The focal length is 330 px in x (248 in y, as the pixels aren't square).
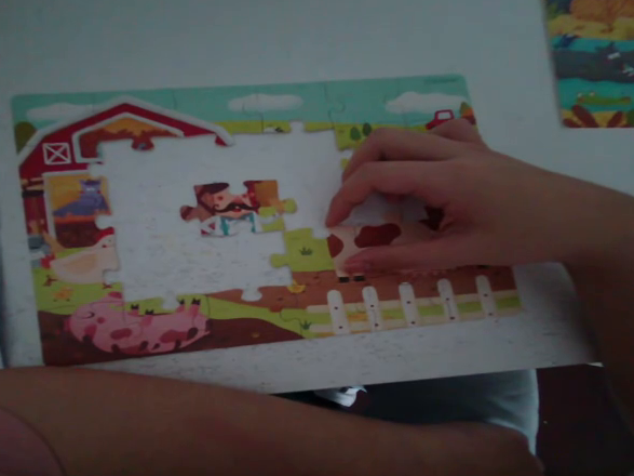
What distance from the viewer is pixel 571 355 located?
0.793 feet

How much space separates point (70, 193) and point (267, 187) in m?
0.125

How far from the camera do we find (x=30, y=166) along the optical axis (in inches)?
7.89

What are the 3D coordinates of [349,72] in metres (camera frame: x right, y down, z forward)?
(0.020, -0.149, 0.267)

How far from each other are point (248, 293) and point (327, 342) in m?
0.066

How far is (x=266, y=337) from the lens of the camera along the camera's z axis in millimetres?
200

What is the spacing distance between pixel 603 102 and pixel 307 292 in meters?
0.285

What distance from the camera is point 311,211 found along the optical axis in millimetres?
232

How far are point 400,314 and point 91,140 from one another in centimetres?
25.0

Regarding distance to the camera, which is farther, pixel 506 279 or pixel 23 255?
pixel 506 279

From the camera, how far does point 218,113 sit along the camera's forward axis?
238 millimetres

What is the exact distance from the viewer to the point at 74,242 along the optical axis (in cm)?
19.1

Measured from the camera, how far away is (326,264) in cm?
22.2

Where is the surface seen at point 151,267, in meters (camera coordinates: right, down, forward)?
(-0.106, 0.025, 0.200)

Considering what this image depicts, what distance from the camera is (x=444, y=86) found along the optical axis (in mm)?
278

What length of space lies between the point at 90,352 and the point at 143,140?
7.12 inches

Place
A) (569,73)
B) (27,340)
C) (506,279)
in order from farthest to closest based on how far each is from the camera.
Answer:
(569,73)
(506,279)
(27,340)

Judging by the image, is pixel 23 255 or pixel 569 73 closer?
pixel 23 255

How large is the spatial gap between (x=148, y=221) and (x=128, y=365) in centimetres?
12.1

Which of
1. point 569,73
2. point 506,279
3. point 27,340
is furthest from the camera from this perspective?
point 569,73

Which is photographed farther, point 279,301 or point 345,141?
point 345,141

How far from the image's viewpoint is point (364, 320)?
0.216 m

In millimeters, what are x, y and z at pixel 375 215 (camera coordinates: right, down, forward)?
(38, -18, 241)
